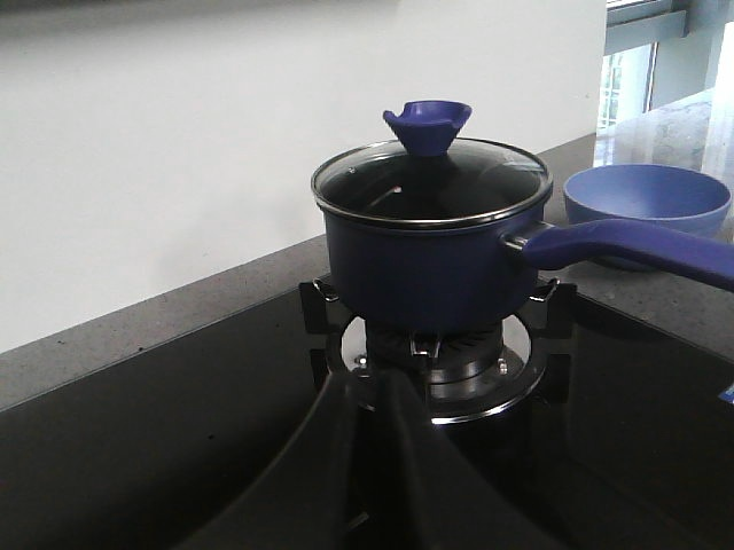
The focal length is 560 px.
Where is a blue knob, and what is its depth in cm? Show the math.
Position in the image: (427, 126)
Endpoints: (391, 128), (460, 128)
Size in the image = 460 - 391 = 69 px
Real size ≈ 4.6 cm
Depth = focal length * real size / size in the image = 560 * 4.6 / 69 = 37.3 cm
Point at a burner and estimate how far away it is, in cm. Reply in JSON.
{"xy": [483, 372], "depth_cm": 41.4}
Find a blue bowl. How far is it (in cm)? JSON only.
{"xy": [679, 199], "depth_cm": 58.8}
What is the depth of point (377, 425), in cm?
9.9
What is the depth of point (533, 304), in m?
0.440
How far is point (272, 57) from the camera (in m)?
0.576
